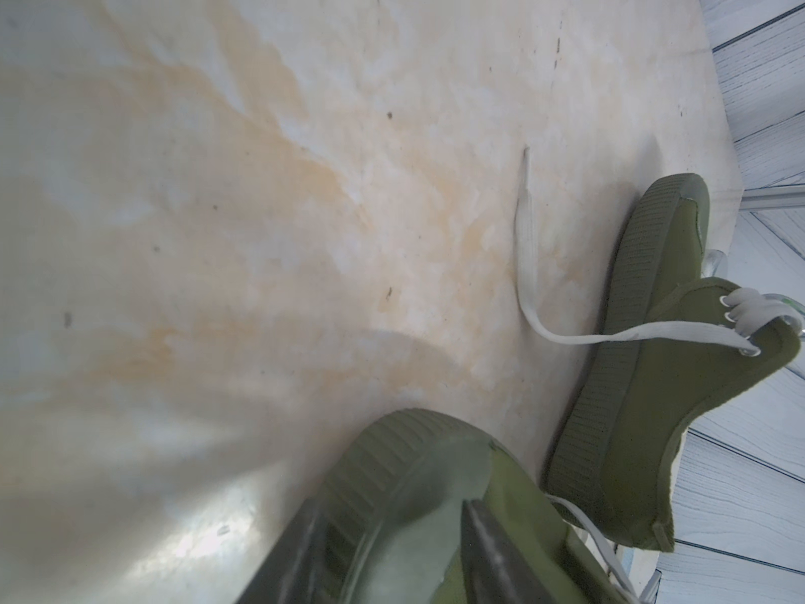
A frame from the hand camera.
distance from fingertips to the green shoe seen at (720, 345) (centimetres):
21.5
